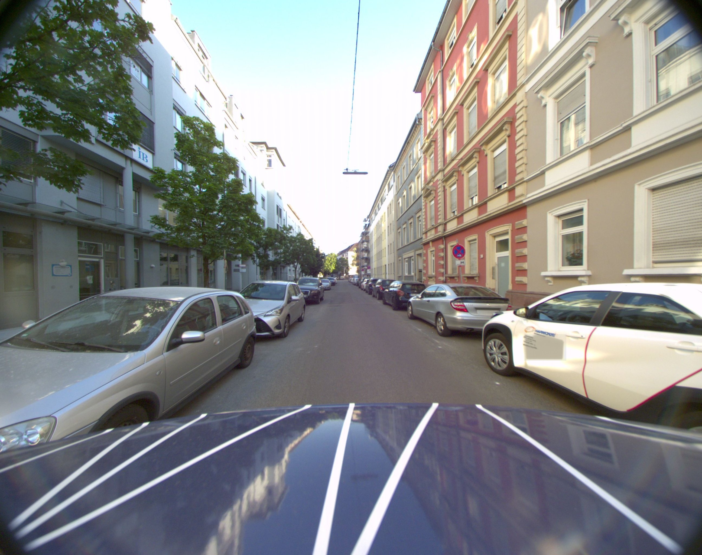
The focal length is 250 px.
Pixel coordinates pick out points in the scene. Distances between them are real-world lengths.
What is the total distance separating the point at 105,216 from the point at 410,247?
21.6 m

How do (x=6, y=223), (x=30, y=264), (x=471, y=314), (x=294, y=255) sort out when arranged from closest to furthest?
1. (x=471, y=314)
2. (x=6, y=223)
3. (x=30, y=264)
4. (x=294, y=255)

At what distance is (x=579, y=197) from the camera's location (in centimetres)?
707

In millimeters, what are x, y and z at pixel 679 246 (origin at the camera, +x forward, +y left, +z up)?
(5127, -6806, 702)

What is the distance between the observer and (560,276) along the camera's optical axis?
7.56 metres

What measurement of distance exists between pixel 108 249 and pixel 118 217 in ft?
9.14

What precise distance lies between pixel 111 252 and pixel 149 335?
1463 cm

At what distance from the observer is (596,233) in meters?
6.62

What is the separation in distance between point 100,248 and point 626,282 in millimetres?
17586

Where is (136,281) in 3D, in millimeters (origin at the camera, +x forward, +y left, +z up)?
(12118, 10613, -87)

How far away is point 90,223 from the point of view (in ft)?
28.1

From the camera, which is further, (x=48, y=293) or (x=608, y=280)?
(x=48, y=293)

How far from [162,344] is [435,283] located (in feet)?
56.1

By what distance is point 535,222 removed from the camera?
344 inches

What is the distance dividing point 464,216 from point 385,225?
82.3 feet

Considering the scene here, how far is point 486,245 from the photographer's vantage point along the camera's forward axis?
38.2 ft

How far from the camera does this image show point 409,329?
800 cm

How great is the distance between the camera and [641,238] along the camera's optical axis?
5.62 m

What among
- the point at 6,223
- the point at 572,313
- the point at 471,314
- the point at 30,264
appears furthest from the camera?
the point at 30,264

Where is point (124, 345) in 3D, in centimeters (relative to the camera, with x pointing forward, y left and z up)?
(247, 229, -65)

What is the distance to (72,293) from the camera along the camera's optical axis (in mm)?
8988

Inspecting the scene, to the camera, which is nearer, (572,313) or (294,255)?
(572,313)
